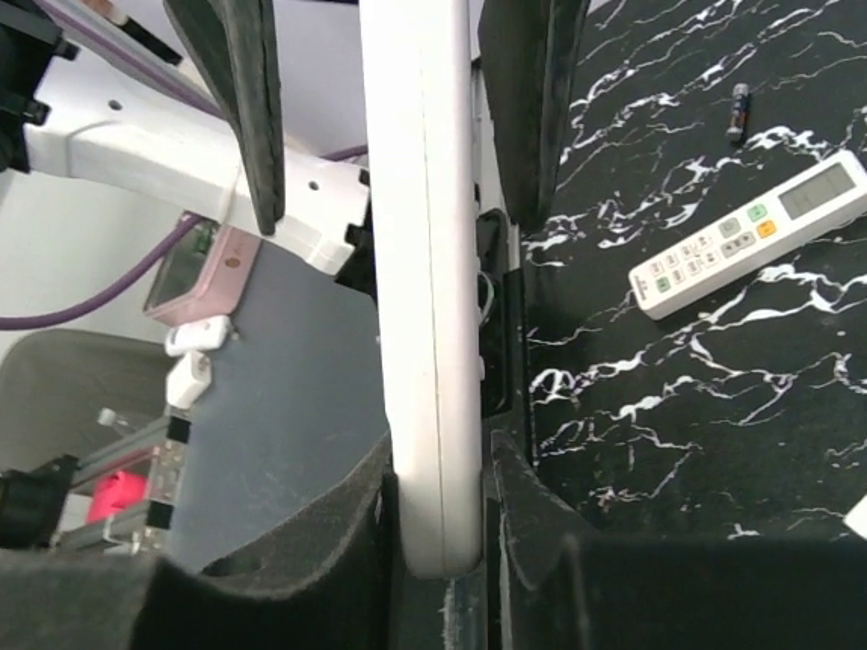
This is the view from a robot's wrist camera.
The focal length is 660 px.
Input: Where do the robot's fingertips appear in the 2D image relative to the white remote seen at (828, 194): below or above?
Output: below
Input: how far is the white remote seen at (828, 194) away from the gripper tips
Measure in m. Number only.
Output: 0.334
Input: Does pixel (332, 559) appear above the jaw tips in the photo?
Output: no
